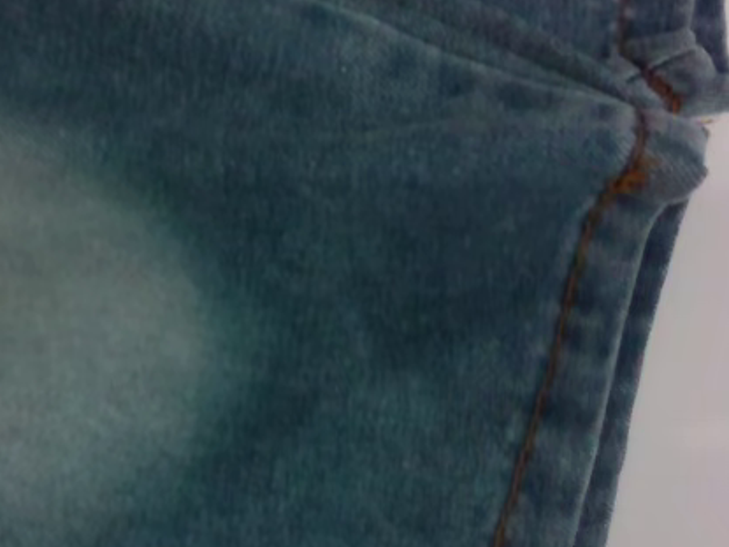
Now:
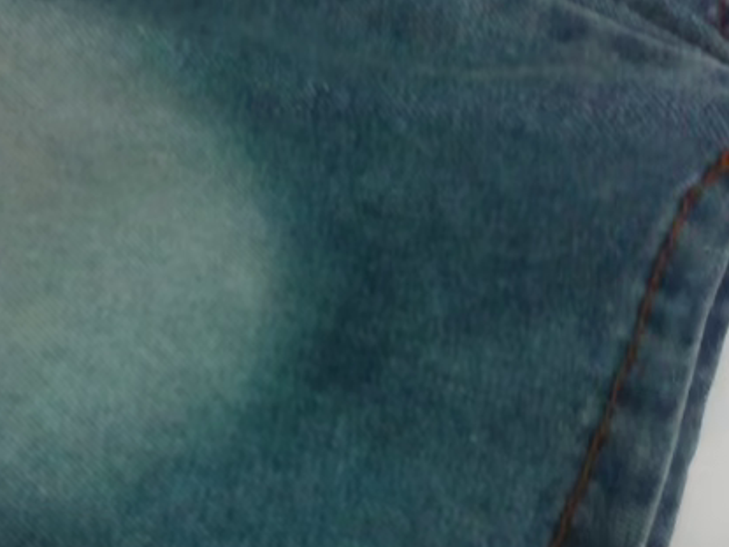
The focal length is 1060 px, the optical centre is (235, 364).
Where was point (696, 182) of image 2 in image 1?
[593, 205]
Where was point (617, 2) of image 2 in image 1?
[504, 50]
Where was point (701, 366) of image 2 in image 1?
[622, 379]
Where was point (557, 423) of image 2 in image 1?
[484, 444]
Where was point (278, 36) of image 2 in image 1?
[188, 122]
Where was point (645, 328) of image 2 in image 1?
[563, 343]
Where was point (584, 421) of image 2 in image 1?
[510, 437]
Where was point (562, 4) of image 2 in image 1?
[450, 60]
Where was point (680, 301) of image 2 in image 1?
[595, 315]
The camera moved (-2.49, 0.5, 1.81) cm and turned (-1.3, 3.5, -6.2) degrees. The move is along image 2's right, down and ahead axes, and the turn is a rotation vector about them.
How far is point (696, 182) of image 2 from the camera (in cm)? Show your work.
Match in image 1: (593, 205)
Lens distortion: small
Corrected for the turn = (593, 205) rotated by (1.3, -3.5, 6.2) degrees = (539, 219)
Parallax in x = 539 - 696 = -157 px
Pixels from centre = 539 - 235 = 304 px
Depth = (focal length * move right - pixels from centre * move ahead) / parallax = (1060 * (-2.49) - 304 * 1.81) / (-157) = (-2639.4 - 550.24) / (-157) = -3189.64 / (-157) = 20.3 cm
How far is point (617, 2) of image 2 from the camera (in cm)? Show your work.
Match in image 1: (504, 50)
Lens distortion: small
Corrected for the turn = (504, 50) rotated by (1.3, -3.5, 6.2) degrees = (471, 56)
Parallax in x = 471 - 617 = -146 px
Pixels from centre = 471 - 235 = 236 px
Depth = (focal length * move right - pixels from centre * move ahead) / parallax = (1060 * (-2.49) - 236 * 1.81) / (-146) = (-2639.4 - 427.16) / (-146) = -3066.56 / (-146) = 21.0 cm
